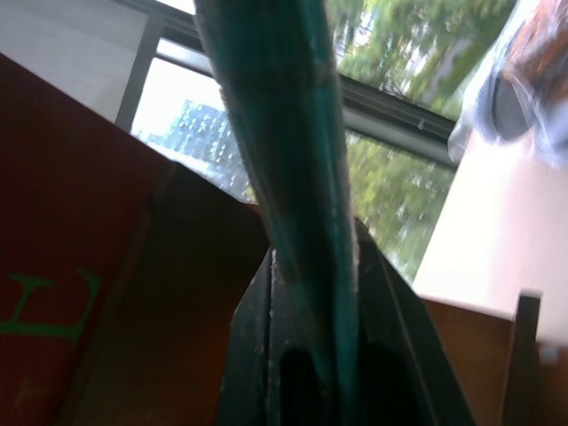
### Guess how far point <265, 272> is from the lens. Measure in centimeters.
7.4 cm

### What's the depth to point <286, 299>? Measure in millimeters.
65 mm

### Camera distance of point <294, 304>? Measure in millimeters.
63 mm

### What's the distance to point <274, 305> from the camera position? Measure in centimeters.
6.5 cm

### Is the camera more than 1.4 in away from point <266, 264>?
yes

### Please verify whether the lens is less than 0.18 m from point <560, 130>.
no

